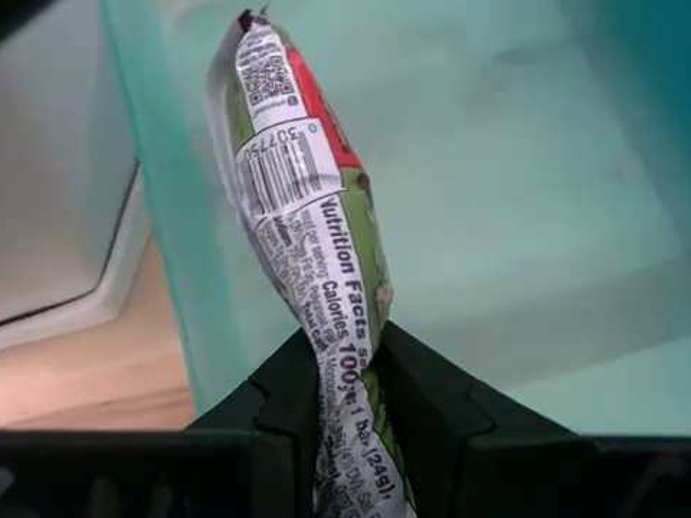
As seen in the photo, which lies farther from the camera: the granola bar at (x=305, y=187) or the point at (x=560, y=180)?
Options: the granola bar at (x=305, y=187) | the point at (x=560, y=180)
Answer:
the point at (x=560, y=180)
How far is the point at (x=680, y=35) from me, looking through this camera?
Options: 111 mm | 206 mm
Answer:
206 mm
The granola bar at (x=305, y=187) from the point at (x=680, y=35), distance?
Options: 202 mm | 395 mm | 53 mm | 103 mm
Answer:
202 mm
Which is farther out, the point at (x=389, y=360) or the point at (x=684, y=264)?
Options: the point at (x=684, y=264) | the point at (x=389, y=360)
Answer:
the point at (x=684, y=264)
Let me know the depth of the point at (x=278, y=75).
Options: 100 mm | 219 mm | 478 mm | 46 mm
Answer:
100 mm
